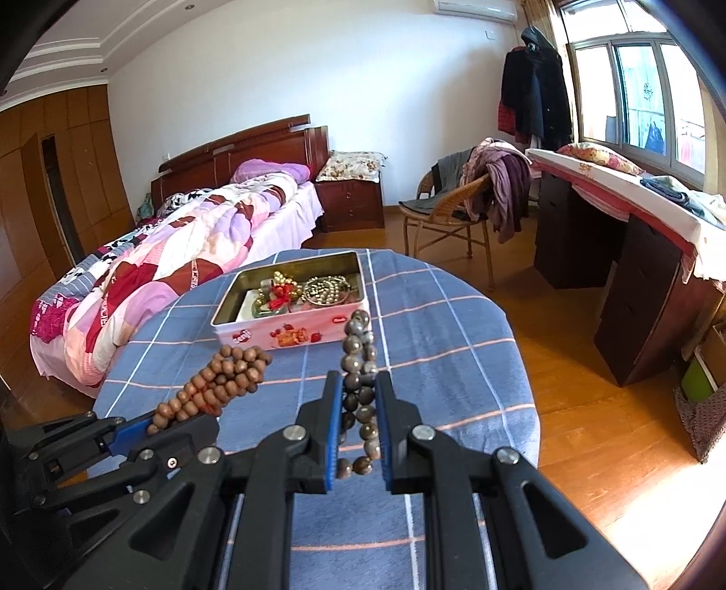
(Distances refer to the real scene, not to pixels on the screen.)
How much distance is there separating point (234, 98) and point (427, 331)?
2842 millimetres

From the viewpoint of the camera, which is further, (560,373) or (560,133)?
(560,133)

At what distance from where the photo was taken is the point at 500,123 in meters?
1.635

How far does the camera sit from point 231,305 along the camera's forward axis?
1.244 feet

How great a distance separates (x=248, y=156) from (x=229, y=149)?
0.244 meters

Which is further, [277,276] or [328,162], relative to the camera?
[328,162]

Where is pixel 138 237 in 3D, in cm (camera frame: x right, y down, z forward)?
(-128.6, -43.0, 124.6)

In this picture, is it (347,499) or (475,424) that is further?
(475,424)

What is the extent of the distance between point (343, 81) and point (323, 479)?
266.4 centimetres

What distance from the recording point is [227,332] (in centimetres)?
31.2

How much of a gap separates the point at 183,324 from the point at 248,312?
124 mm

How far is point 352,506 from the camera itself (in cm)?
16.6

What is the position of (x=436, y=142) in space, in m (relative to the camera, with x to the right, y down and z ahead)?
(0.726, -1.484, 2.067)

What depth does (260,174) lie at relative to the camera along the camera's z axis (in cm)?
188.7

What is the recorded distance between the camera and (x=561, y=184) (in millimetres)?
1011

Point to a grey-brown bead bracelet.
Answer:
(359, 350)

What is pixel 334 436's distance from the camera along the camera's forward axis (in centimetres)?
7.8

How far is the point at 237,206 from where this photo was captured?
1.129 meters
